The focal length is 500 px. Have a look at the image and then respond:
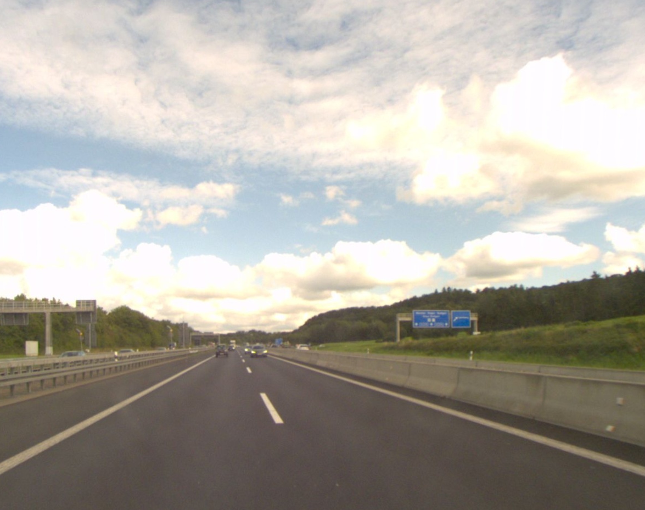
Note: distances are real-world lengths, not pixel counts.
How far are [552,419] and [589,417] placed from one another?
802 mm

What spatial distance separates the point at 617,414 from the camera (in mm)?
7708

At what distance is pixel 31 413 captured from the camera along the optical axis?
11.3 m

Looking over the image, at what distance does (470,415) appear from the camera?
35.3 ft

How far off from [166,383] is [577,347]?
31.6 metres

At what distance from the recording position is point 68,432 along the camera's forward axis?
878 cm

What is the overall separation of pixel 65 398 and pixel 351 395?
9087 millimetres

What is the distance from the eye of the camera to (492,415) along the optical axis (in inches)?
413

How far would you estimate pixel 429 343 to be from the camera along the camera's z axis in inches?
2701

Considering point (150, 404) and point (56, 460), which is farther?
point (150, 404)

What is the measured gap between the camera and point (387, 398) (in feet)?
45.0

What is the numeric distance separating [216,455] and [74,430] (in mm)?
3984

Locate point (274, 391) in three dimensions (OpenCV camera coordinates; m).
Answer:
(-1.72, 4.63, 16.56)

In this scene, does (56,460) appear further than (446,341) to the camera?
No

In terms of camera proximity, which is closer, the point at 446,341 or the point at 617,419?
the point at 617,419

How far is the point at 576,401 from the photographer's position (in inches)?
338

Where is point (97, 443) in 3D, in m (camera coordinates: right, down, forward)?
(-3.93, 3.22, 7.77)

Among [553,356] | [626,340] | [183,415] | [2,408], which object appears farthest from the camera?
[553,356]

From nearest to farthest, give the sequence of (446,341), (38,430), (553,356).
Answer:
(38,430) → (553,356) → (446,341)

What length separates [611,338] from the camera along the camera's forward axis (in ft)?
122

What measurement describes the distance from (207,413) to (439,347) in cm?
5618

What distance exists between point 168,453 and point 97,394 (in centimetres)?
1067

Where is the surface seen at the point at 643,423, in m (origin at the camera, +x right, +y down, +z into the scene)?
(4.25, 2.33, 7.24)
